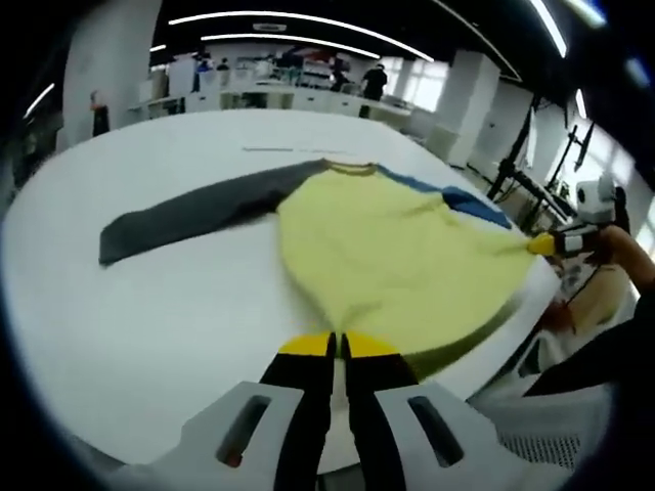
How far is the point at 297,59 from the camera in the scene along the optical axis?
4162mm

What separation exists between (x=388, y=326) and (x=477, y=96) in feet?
15.379

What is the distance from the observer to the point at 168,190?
283mm

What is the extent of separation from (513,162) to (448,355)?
848 millimetres

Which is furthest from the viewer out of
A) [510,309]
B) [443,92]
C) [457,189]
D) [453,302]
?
[443,92]

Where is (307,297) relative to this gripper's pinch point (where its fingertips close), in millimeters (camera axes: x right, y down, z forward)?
(-26, 6, 82)

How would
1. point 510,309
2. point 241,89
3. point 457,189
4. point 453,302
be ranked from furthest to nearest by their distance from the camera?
point 241,89 → point 457,189 → point 510,309 → point 453,302

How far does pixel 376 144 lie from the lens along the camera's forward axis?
688 mm

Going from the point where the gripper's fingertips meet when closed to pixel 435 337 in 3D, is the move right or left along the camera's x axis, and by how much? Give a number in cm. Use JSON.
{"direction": "right", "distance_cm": 8.7}

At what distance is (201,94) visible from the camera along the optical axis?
1.485 meters

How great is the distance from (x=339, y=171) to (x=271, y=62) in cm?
596.1

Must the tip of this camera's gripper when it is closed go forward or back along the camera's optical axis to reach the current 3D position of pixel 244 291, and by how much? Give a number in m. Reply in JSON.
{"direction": "forward", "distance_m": 0.073}

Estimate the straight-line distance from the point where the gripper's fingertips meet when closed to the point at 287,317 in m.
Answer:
0.081

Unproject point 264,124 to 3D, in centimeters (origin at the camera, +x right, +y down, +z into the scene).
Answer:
(-24.6, -39.3, 63.8)

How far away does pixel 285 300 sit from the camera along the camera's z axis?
0.202 meters

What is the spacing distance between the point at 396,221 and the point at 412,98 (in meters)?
5.725

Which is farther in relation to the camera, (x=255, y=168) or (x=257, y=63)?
(x=257, y=63)

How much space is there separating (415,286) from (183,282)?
9.48 inches

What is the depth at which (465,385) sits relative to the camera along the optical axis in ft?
0.520

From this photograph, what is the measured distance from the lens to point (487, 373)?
168mm

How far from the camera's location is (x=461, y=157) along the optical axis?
146.03 inches

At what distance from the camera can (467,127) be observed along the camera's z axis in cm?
326.7

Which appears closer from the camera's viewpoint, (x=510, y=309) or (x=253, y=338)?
(x=253, y=338)

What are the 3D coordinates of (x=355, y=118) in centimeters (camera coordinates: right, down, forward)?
(10.1, -64.2, 102.0)

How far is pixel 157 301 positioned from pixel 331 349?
18.7 centimetres

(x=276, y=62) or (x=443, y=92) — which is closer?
(x=443, y=92)

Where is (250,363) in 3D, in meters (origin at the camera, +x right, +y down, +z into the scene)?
(-0.071, 0.102, 0.148)
